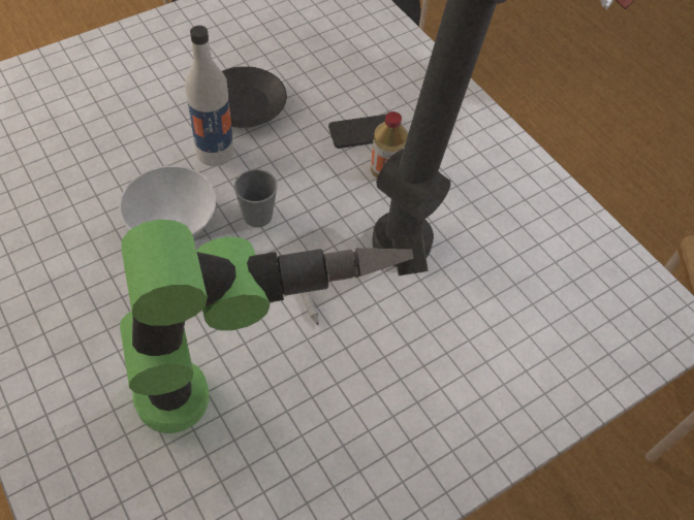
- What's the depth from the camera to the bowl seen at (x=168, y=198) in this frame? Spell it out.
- One hundred forty-three centimetres.
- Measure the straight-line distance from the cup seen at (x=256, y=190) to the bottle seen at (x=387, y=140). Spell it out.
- Twenty-six centimetres.
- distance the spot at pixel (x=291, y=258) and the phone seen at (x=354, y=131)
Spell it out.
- Fifty-nine centimetres.
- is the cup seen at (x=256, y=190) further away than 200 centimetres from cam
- No.
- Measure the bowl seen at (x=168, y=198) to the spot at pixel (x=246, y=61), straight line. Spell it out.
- Forty-two centimetres.
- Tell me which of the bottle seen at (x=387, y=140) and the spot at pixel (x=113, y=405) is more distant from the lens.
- The bottle seen at (x=387, y=140).
